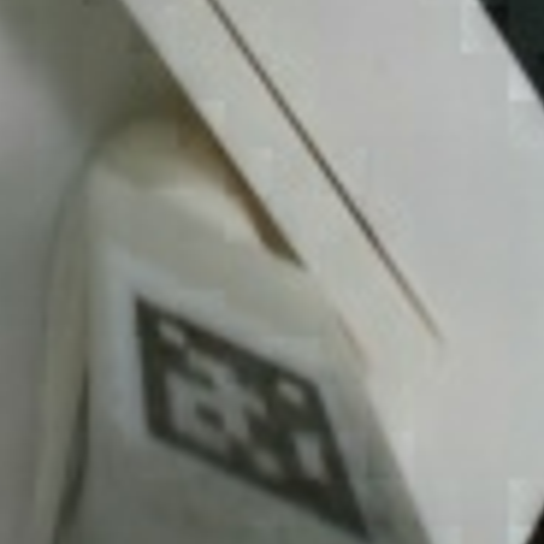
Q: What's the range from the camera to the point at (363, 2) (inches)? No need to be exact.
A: 5
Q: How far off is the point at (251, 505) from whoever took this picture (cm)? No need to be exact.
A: 8
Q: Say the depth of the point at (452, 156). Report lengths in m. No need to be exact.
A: 0.13
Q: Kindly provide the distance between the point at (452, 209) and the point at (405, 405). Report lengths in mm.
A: 16
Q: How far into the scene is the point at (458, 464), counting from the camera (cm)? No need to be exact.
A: 13
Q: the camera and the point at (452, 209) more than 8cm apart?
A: Yes.
